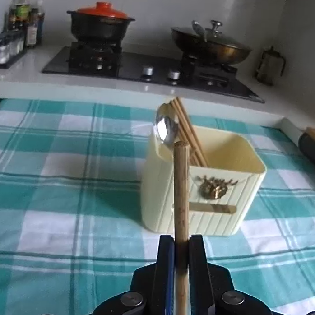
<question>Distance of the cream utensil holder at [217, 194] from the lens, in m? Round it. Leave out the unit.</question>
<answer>0.37</answer>
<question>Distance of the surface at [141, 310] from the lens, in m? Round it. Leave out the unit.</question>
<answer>0.07</answer>
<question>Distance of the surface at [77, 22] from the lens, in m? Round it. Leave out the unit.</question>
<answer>0.86</answer>
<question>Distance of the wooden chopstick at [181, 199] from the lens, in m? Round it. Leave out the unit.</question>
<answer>0.13</answer>
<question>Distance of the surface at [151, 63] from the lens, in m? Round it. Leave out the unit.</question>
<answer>1.07</answer>
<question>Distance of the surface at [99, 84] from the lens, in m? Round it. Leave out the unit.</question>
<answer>0.75</answer>
